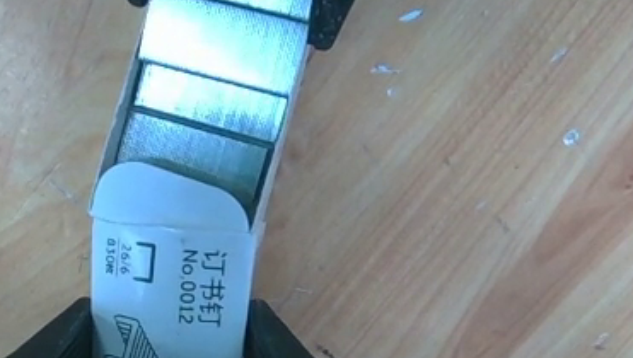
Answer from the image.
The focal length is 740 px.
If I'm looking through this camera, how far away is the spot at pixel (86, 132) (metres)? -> Estimated at 0.137m.
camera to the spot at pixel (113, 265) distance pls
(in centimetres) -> I'd estimate 12.0cm.
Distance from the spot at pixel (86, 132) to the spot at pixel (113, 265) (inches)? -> 1.2in
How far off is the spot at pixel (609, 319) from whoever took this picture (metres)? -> I'd estimate 0.164m.
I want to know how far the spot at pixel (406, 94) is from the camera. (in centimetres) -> Roughly 14.6cm.
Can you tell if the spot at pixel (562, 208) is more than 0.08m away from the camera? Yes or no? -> Yes.
